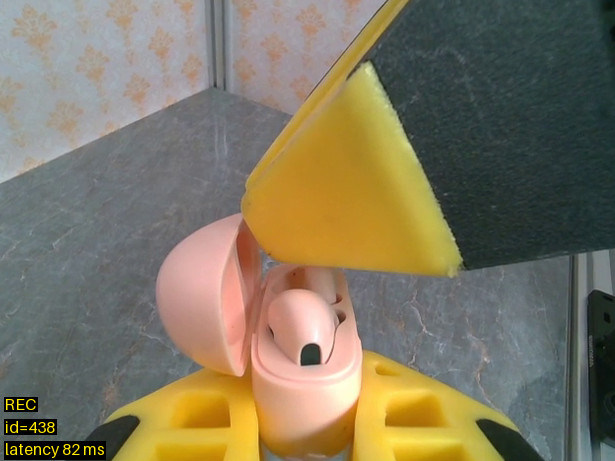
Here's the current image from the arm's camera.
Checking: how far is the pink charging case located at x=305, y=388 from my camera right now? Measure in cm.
The pink charging case located at x=305, y=388 has a depth from the camera of 6.1cm.
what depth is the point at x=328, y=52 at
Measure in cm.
Looking through the camera, the point at x=328, y=52 is about 70.5cm away.
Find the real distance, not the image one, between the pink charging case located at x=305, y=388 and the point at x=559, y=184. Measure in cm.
A string stretched from the pink charging case located at x=305, y=388 to the point at x=559, y=184 would measure 4.9cm.
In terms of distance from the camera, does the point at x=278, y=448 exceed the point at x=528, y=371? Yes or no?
no
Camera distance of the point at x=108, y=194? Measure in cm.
Seen from the camera, the point at x=108, y=194 lies at a depth of 51.6cm.
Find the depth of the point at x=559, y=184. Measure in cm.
The scene depth at the point at x=559, y=184 is 5.6cm.
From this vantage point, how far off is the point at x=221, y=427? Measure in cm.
The camera is separated from the point at x=221, y=427 by 7.0cm.
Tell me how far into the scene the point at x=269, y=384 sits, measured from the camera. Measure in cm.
In camera coordinates, the point at x=269, y=384 has a depth of 6.2cm.
